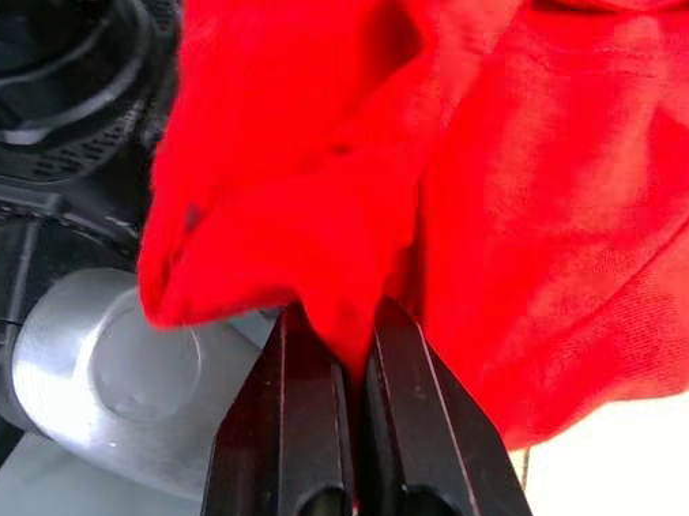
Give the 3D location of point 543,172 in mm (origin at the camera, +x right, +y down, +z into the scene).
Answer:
(40, -17, 111)

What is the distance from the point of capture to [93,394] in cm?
19.6

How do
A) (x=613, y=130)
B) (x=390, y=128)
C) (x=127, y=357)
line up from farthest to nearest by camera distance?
(x=127, y=357)
(x=613, y=130)
(x=390, y=128)

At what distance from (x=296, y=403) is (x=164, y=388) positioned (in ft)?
0.556

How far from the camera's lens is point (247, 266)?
0.072m

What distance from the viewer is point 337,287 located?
0.235 feet

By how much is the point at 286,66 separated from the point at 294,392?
0.059 m

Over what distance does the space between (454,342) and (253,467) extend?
0.052m

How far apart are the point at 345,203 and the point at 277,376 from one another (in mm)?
25

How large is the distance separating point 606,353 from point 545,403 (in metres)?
0.017

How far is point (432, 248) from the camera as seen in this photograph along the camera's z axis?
9.9 cm

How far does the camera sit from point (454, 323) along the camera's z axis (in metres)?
0.101

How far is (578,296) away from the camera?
0.352 ft

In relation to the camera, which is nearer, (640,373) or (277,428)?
(277,428)

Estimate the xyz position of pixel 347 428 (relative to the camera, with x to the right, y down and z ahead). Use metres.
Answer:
(0.000, 0.021, 0.065)

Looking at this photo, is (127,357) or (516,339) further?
(127,357)

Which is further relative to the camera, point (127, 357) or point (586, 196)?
point (127, 357)

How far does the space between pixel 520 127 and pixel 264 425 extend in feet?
0.267

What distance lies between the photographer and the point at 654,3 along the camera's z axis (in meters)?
0.138

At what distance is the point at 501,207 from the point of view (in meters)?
0.104

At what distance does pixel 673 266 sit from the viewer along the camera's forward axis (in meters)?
0.114

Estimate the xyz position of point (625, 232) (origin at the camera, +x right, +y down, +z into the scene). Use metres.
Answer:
(0.058, -0.005, 0.113)

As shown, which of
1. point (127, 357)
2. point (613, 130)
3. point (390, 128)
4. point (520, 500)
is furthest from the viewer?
point (127, 357)
